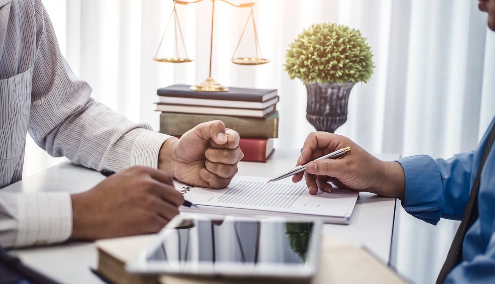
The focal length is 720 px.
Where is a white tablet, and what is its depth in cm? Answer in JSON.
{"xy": [233, 248], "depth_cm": 80.6}
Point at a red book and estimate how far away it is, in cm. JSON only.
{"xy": [255, 149], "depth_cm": 133.8}
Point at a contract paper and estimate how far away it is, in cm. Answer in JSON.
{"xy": [271, 199], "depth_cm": 104.2}
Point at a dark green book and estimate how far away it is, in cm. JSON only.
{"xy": [230, 122], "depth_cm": 134.5}
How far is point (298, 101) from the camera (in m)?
1.829
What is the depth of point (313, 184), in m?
1.102
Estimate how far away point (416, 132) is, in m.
1.779
